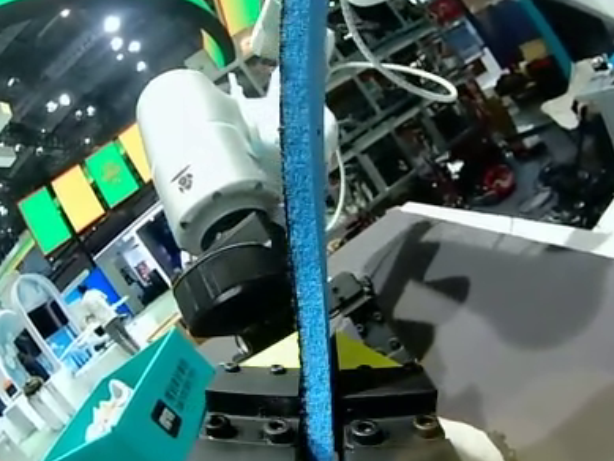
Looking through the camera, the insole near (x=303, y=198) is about 0.068 m away.
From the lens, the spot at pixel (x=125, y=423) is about 0.362 m away.
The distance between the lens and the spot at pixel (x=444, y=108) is 2.371 m.
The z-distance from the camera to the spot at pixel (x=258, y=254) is 0.189 m.
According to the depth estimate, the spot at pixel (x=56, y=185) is 5.860 m from the camera.
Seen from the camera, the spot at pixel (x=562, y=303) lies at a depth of 0.264 m.
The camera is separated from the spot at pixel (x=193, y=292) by 0.174 m.
